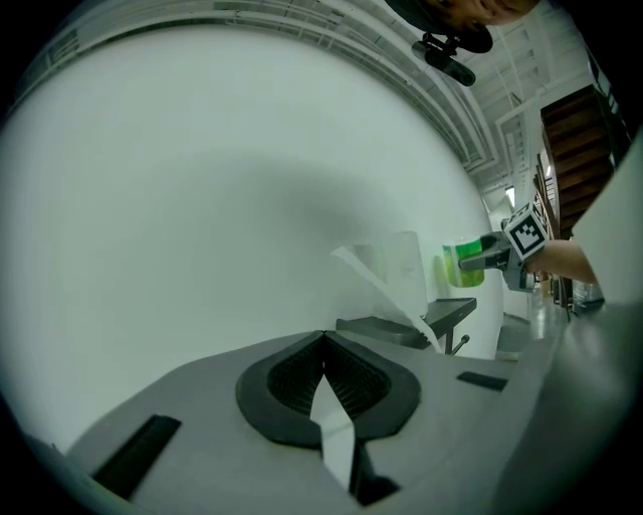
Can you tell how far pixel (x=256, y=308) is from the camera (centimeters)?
around 14.3 centimeters
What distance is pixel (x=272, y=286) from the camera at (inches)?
around 6.1 inches
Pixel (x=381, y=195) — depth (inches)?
around 10.5 inches
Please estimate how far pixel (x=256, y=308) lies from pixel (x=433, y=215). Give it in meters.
around 0.480 meters
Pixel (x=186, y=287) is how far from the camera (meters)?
around 0.115 meters
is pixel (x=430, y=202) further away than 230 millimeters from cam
yes
